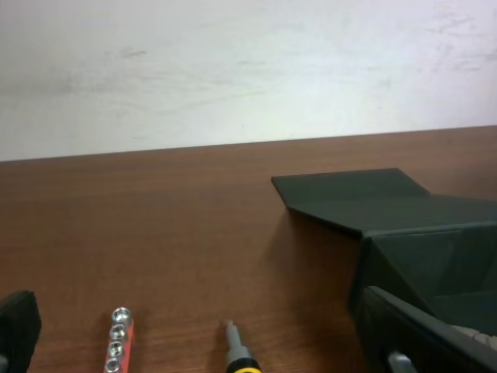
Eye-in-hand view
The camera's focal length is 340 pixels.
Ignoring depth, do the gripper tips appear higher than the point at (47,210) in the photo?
no
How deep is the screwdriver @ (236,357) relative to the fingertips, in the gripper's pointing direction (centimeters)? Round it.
9 cm
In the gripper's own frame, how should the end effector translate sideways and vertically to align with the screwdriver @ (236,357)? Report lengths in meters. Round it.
0.03 m to the right / 0.14 m down
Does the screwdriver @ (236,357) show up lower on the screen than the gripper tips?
yes
